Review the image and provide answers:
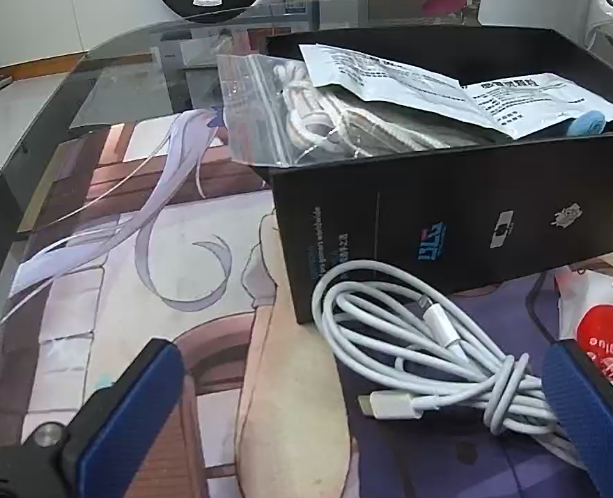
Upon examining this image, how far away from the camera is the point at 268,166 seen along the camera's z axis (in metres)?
0.115

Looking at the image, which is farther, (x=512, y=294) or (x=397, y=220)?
(x=512, y=294)

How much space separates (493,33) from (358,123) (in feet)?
0.451

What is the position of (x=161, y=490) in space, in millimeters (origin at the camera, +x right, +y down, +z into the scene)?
(-52, 83, 124)

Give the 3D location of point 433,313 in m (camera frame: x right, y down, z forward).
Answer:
(0.042, 0.022, 0.139)

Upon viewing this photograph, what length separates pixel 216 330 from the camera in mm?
169

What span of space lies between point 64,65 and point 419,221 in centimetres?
202.2

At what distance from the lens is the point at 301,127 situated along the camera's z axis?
128 mm

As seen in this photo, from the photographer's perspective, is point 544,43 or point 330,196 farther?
point 544,43

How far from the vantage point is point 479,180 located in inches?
4.99

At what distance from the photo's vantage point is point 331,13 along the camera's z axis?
1.514ft

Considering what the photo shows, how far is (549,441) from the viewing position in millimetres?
119

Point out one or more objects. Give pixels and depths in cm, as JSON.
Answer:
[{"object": "printed mat", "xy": [172, 312], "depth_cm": 17.7}]

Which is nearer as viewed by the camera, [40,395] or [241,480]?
[241,480]

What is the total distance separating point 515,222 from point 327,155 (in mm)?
75

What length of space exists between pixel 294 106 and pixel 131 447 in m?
0.111

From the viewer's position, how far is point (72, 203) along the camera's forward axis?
0.767 ft

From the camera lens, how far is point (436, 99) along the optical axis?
0.505 feet
